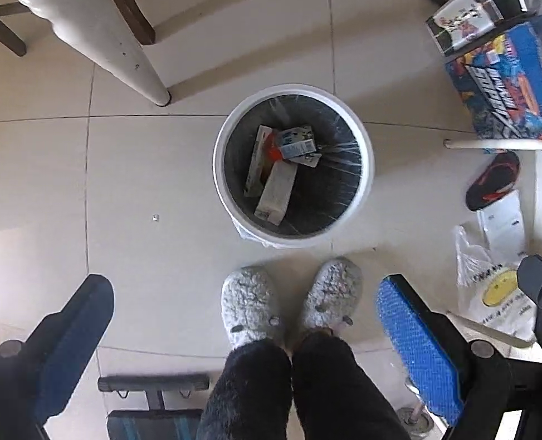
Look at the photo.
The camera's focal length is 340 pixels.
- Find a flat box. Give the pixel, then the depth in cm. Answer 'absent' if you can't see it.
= <259, 161>, 66.1 centimetres
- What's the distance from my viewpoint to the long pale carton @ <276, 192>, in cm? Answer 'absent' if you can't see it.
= 58.5
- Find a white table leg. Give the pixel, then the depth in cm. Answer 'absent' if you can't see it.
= <107, 47>, 34.3 centimetres
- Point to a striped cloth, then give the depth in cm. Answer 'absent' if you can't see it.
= absent
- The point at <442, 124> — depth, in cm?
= 81.4
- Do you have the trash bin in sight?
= Yes.
